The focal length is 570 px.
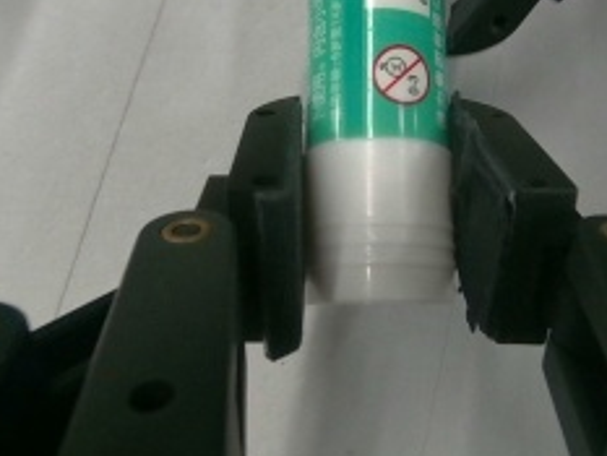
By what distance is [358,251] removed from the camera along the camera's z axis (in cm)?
8.0

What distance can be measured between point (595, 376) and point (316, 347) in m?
0.07

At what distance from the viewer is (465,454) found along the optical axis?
12.8cm

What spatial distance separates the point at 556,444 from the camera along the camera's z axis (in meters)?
0.13

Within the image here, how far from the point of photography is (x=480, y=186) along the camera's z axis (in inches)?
3.06

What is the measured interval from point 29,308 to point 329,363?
2.91 inches

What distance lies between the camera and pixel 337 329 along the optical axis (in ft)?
0.44

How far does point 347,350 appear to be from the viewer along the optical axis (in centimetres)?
13.4

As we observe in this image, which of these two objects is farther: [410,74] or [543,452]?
[543,452]

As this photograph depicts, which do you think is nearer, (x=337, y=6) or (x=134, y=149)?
(x=337, y=6)

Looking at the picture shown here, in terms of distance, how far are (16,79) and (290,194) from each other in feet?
0.38

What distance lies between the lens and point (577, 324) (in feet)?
0.23

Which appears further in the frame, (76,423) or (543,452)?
(543,452)

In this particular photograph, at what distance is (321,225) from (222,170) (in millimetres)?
67

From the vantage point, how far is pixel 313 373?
0.13 m

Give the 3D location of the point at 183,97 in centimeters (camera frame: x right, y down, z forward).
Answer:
(-3.1, -3.4, 14.9)

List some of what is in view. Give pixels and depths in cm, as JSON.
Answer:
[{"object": "tabletop", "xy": [45, 149], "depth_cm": 14.9}, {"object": "glue stick tube", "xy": [376, 84], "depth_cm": 8.2}]

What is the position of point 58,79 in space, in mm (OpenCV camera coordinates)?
(-65, -40, 152)
